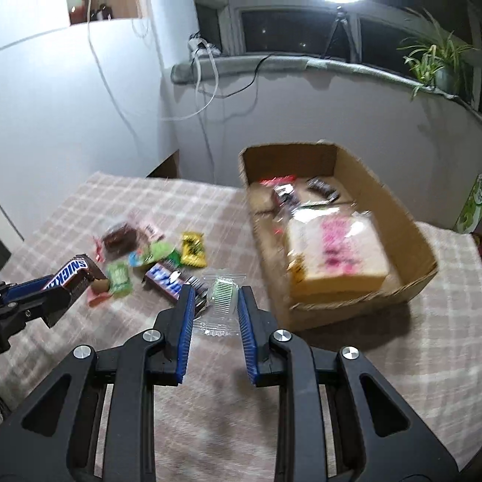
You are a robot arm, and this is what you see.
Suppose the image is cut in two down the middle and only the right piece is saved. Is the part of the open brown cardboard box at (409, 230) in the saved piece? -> yes
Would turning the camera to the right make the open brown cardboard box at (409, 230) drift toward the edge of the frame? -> no
